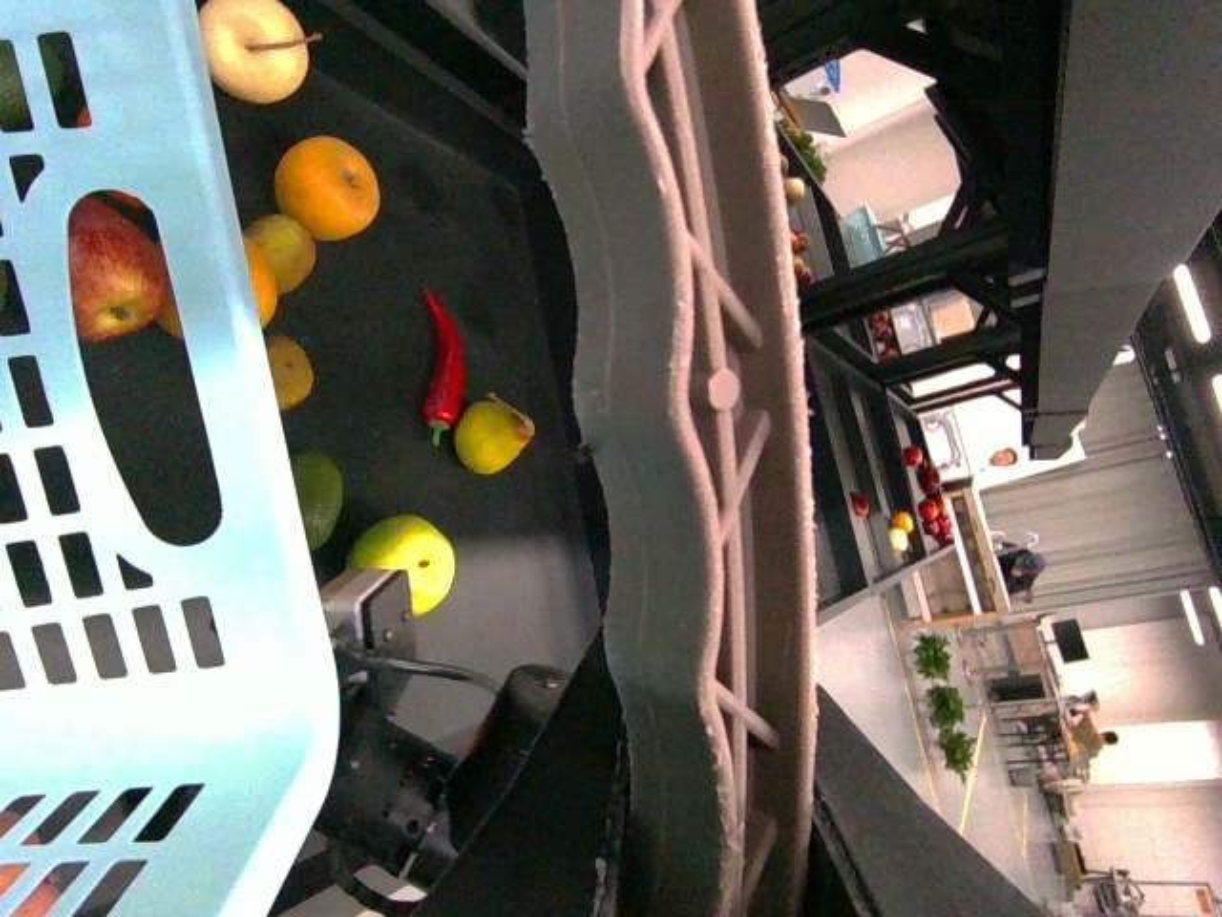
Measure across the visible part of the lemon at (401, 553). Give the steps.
Actual size ≈ 7.6 cm
Opposite edges: (369, 529), (449, 588)
Size in the image = √((449 − 369)² + (588 − 529)²) = 99 px
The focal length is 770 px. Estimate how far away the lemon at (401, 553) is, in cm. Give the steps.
Distance from the camera = focal length × actual size / size in the image = 770 × 7.6 / 99 = 59.1 cm
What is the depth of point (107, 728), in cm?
23.9
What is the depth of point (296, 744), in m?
0.240
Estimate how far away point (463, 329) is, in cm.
80.9
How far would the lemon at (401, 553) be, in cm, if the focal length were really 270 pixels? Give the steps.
Distance from the camera = focal length × actual size / size in the image = 270 × 7.6 / 99 = 20.7 cm
